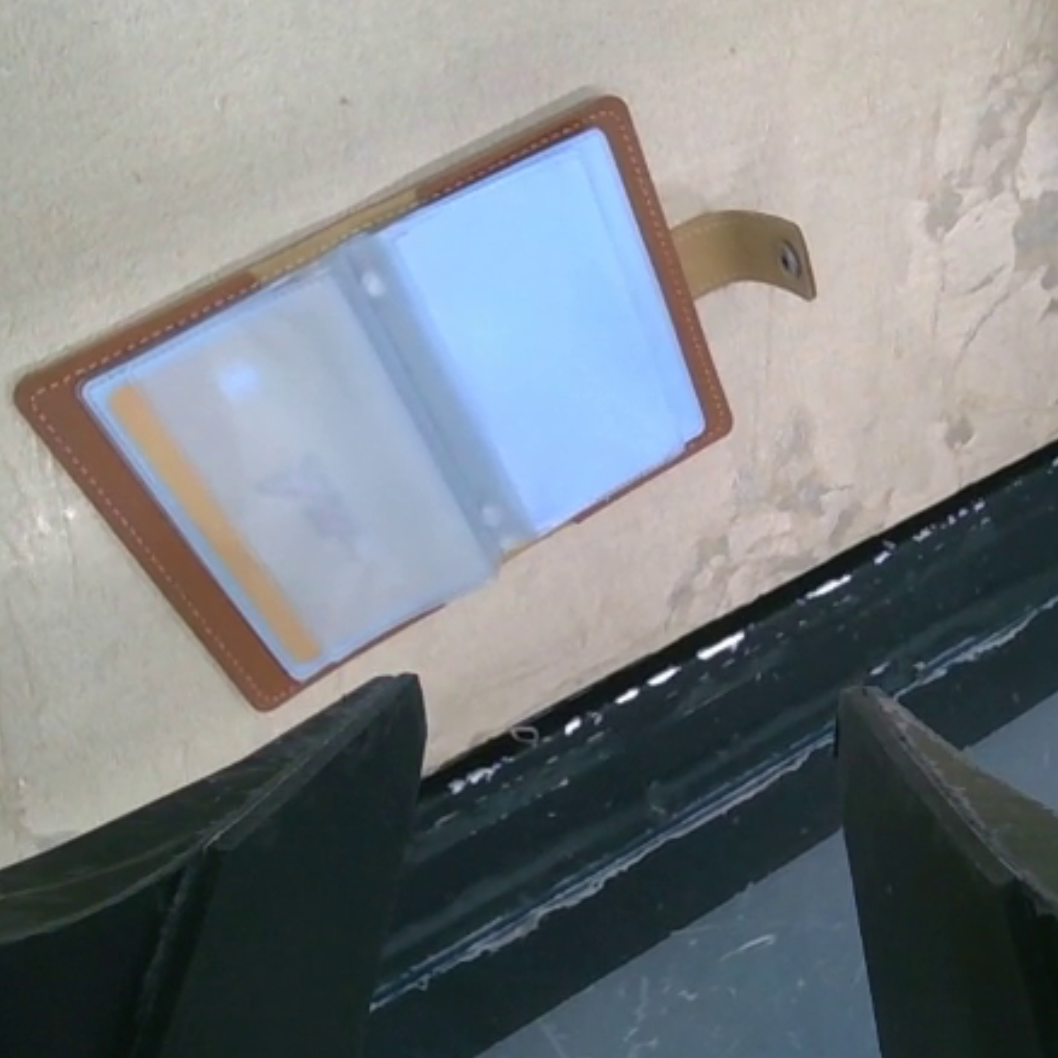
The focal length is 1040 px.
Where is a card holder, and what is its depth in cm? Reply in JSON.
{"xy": [428, 382], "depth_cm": 26.2}
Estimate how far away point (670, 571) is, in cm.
33.6
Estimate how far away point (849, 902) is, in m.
0.441
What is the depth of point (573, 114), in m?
0.259
